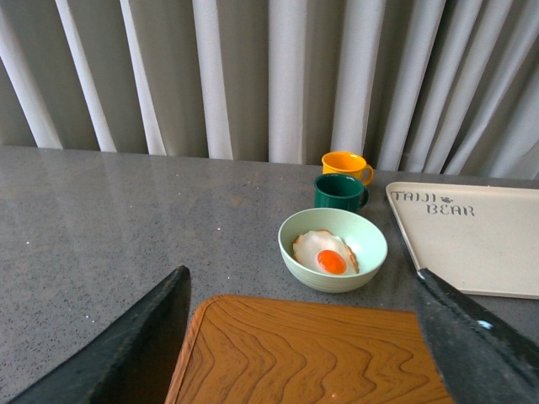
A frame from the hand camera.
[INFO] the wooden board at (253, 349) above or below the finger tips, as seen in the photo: Below
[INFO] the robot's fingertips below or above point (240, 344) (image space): Above
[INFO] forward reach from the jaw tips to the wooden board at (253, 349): 13 centimetres
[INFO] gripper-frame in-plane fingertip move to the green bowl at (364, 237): Right: 11 centimetres; down: 18 centimetres
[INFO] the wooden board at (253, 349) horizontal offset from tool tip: Left: 2 centimetres
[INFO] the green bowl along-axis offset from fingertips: 28 centimetres
